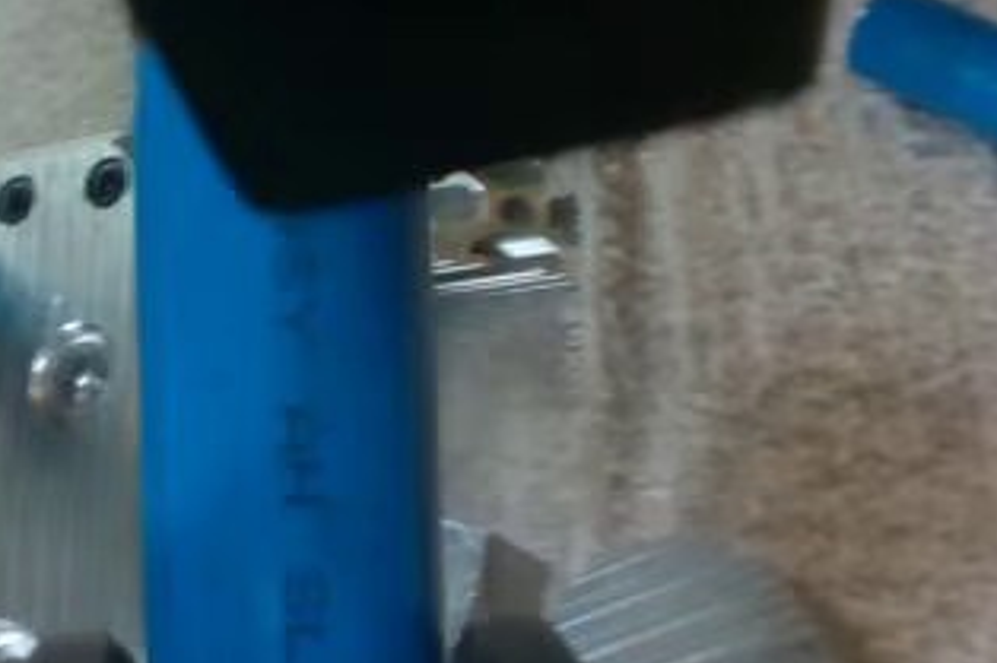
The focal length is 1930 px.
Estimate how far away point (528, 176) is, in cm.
38.1
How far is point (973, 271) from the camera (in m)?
0.334
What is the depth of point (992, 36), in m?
0.331
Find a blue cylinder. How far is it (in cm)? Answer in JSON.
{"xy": [287, 410], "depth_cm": 9.5}
